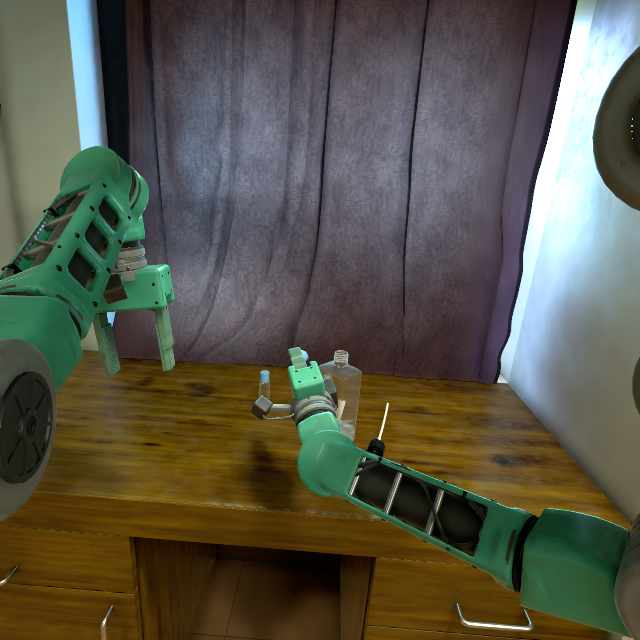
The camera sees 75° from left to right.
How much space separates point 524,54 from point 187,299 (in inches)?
42.65

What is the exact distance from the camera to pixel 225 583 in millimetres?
1423

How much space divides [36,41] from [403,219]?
1.05 meters

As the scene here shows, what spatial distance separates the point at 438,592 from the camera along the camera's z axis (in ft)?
2.58

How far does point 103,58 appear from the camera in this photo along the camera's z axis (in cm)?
120.6

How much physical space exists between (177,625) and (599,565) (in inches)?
45.52

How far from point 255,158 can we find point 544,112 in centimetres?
74.8

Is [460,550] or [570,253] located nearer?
[460,550]

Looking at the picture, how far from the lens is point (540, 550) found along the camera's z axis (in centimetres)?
35.6

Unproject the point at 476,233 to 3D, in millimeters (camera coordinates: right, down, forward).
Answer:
(434, -240, 1158)

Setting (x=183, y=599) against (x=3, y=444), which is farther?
(x=183, y=599)

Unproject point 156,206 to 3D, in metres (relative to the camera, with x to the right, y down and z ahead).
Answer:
(-0.452, -0.314, 1.155)

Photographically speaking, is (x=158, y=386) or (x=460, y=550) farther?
(x=158, y=386)

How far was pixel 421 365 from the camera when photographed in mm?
1279

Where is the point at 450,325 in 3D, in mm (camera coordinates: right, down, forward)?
(387, 16, 1241)

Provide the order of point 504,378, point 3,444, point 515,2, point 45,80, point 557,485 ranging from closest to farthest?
point 3,444 < point 557,485 < point 515,2 < point 45,80 < point 504,378

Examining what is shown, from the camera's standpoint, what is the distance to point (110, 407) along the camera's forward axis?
101.9 centimetres

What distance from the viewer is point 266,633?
1276mm

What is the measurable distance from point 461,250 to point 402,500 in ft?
2.83

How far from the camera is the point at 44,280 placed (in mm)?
332

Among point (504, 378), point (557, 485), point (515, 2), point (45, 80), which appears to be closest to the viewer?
point (557, 485)

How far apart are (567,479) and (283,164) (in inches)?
39.18

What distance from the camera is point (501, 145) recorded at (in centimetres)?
109.0
